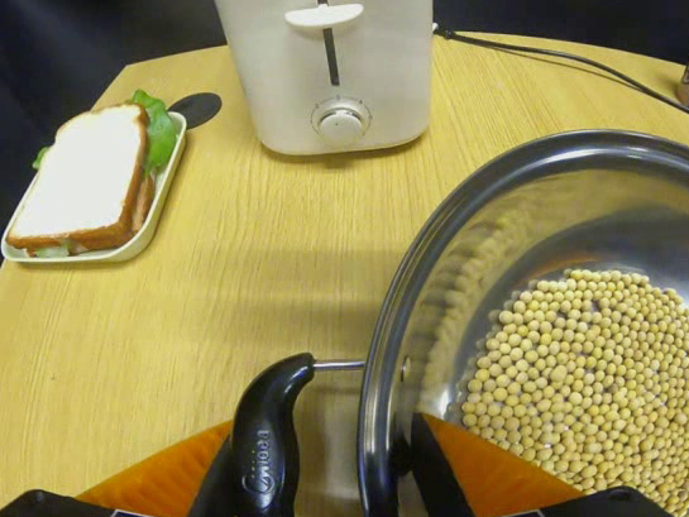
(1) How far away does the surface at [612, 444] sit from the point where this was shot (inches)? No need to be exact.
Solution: 6 inches
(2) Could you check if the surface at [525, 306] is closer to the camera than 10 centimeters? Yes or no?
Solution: no
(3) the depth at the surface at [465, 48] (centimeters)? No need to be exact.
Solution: 35 centimeters
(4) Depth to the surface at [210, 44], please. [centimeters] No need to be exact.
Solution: 41 centimeters
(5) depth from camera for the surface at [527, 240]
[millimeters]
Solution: 181 millimeters
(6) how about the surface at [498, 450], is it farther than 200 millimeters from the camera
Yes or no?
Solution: no
